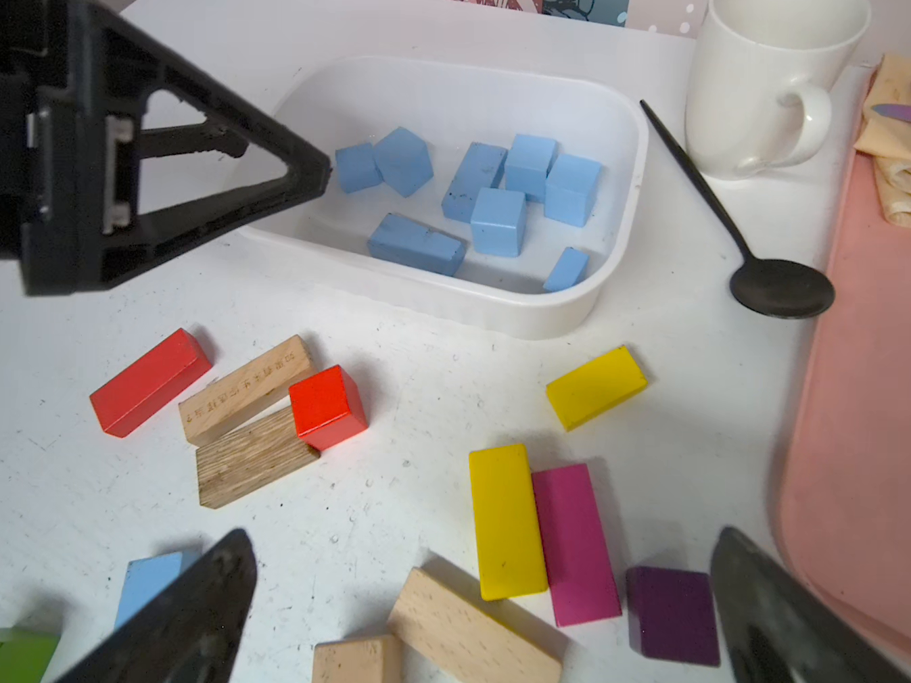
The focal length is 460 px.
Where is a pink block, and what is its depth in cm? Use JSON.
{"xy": [584, 590], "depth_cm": 19.9}
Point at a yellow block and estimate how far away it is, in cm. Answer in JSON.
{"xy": [511, 562], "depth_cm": 19.7}
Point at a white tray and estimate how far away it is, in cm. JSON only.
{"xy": [362, 97], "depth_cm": 35.5}
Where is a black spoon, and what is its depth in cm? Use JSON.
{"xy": [782, 289], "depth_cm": 25.7}
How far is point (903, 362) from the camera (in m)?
0.247
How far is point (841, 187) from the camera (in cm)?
29.9
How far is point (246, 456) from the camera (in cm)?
24.4
